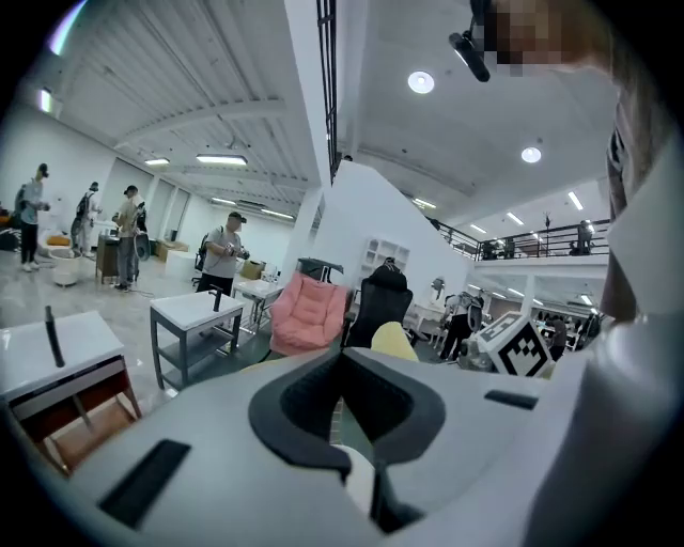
**camera distance: pixel (437, 255) less than pixel (262, 225)? Reply YES or NO.**
YES

**When you look at this picture and think about how far things are from the camera, which would you say is nearer, pixel (401, 294) or pixel (379, 169)?**
Pixel (401, 294)

**In this photo, does pixel (355, 131) lie less than 10 ft from the point the shot was taken from? Reply YES or NO.**
NO

